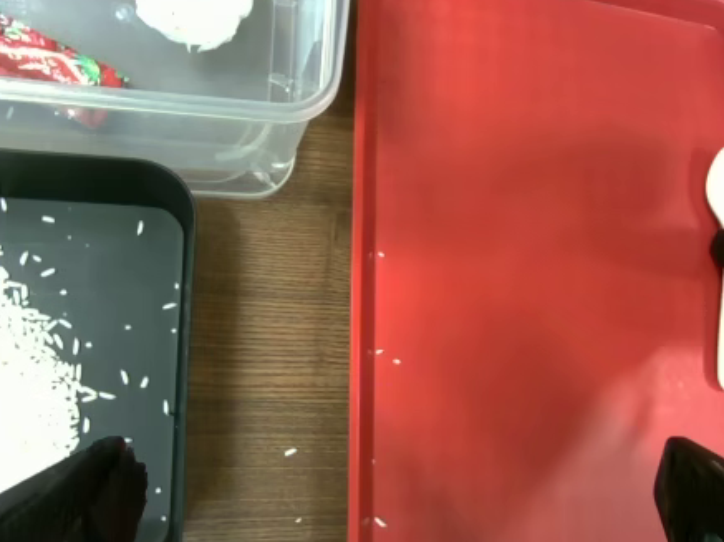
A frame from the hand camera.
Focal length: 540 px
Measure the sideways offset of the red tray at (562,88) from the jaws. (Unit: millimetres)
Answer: Close to 103 mm to the right.
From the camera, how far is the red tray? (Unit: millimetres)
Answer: I'd estimate 339 mm.
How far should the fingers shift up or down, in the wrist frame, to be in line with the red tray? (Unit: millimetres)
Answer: Move 29 mm up.
